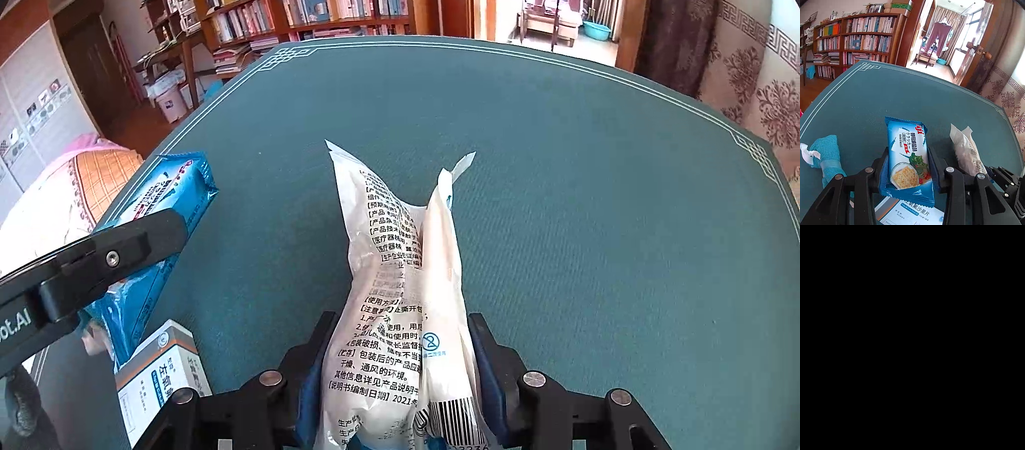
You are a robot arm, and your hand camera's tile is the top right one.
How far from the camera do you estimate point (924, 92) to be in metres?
0.312

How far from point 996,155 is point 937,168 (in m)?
0.274

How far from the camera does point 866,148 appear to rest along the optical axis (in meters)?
0.160

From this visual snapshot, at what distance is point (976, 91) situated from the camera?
83.8cm

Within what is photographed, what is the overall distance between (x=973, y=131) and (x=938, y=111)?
0.113m

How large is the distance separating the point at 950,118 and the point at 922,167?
195 mm

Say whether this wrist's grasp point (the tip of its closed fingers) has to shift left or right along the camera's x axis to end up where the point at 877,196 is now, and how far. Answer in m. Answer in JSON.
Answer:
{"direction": "left", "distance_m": 0.047}

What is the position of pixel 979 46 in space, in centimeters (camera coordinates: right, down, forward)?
(39.6, -40.7, 45.5)

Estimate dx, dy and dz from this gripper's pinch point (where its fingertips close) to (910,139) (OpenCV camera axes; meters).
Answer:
(0.000, -0.016, -0.011)

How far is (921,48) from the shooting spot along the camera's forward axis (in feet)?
8.705

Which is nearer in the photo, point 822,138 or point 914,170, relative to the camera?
point 914,170

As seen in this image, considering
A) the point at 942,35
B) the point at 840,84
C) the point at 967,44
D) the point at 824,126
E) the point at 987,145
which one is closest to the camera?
the point at 824,126

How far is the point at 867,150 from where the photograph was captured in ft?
0.520

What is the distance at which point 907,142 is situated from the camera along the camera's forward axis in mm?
112

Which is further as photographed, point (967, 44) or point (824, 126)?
point (967, 44)

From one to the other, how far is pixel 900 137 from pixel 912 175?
0.043 m

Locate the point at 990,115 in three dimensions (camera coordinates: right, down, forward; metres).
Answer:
(0.308, 0.005, 0.344)

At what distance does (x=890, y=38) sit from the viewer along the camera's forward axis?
0.983 meters

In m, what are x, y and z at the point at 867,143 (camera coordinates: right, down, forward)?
(-0.078, 0.052, 0.167)

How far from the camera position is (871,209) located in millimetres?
37

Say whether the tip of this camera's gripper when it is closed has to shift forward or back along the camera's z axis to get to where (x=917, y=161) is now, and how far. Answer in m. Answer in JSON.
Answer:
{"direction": "back", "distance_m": 0.028}

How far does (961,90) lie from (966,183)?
39.8 centimetres

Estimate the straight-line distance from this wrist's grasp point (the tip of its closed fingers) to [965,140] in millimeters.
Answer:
99

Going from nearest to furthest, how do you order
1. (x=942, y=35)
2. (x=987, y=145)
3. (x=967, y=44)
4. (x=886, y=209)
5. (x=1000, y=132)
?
(x=886, y=209), (x=987, y=145), (x=1000, y=132), (x=967, y=44), (x=942, y=35)

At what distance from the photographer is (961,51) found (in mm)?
3031

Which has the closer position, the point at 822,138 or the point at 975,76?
the point at 822,138

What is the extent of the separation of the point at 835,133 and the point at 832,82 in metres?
0.190
